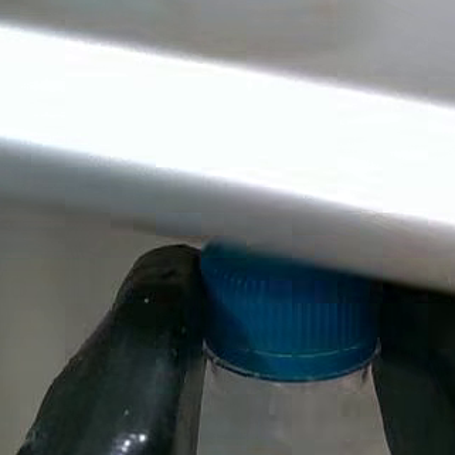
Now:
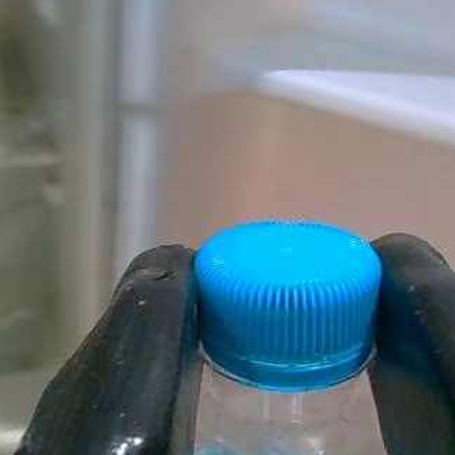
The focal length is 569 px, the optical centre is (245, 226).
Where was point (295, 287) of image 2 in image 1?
moved
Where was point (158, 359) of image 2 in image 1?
on the gripper
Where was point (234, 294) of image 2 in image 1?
moved
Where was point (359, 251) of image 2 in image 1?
moved
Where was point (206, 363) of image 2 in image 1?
moved
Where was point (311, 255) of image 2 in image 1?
moved
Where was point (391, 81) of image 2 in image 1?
out of view
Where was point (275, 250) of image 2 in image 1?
moved
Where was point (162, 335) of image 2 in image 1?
on the gripper
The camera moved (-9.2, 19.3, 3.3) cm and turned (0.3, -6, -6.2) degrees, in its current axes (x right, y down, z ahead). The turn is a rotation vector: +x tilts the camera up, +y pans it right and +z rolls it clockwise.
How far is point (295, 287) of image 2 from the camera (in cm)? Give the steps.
In image 1: it moved, so can't triangulate
Depth ≈ 7.8 cm
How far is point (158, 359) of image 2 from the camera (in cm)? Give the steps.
In image 1: it moves with the camera, so can't triangulate
Depth ≈ 6.6 cm
